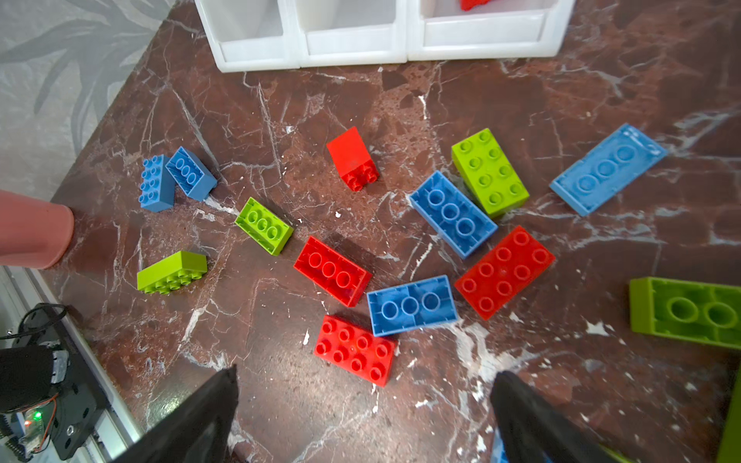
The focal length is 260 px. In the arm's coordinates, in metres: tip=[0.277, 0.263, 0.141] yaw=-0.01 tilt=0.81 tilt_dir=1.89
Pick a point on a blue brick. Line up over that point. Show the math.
Blue brick: pixel (626, 153)
Spot straight below the gripper: (410, 344)
Error right in the image ~ 0.166 m
Error up in the image ~ 0.126 m
Image right, in the arm's axes = (cos(yaw), sin(yaw)) = (cos(-0.01), sin(-0.01)) = (1.000, -0.010)
Image up, in the arm's axes = (-sin(yaw), cos(yaw)) = (0.010, 1.000)
Move = error right * image right + error up * image up = 0.166 * (1.000, -0.010) + 0.126 * (0.010, 1.000) = (0.167, 0.124) m
New position = tip + move = (0.277, 0.263) + (0.167, 0.124) = (0.444, 0.387) m
Distance to move = sqrt(0.167**2 + 0.124**2) = 0.208 m
Lined up already (within 0.02 m)? 0.208 >= 0.02, so no
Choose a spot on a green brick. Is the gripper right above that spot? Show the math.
Green brick: pixel (495, 185)
Spot straight below the gripper: (410, 344)
Error right in the image ~ 0.077 m
Error up in the image ~ 0.112 m
Image right, in the arm's axes = (cos(yaw), sin(yaw)) = (cos(-0.01), sin(-0.01)) = (1.000, -0.010)
Image up, in the arm's axes = (-sin(yaw), cos(yaw)) = (0.010, 1.000)
Move = error right * image right + error up * image up = 0.077 * (1.000, -0.010) + 0.112 * (0.010, 1.000) = (0.078, 0.111) m
New position = tip + move = (0.277, 0.263) + (0.078, 0.111) = (0.355, 0.374) m
Distance to move = sqrt(0.078**2 + 0.111**2) = 0.136 m
Lined up (within 0.02 m)? 0.136 >= 0.02, so no
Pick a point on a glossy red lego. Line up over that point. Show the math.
Glossy red lego: pixel (513, 264)
Spot straight below the gripper: (410, 344)
Error right in the image ~ 0.080 m
Error up in the image ~ 0.054 m
Image right, in the arm's axes = (cos(yaw), sin(yaw)) = (cos(-0.01), sin(-0.01)) = (1.000, -0.010)
Image up, in the arm's axes = (-sin(yaw), cos(yaw)) = (0.010, 1.000)
Move = error right * image right + error up * image up = 0.080 * (1.000, -0.010) + 0.054 * (0.010, 1.000) = (0.081, 0.053) m
New position = tip + move = (0.277, 0.263) + (0.081, 0.053) = (0.358, 0.316) m
Distance to move = sqrt(0.081**2 + 0.053**2) = 0.097 m
Lined up already (within 0.02 m)? 0.097 >= 0.02, so no
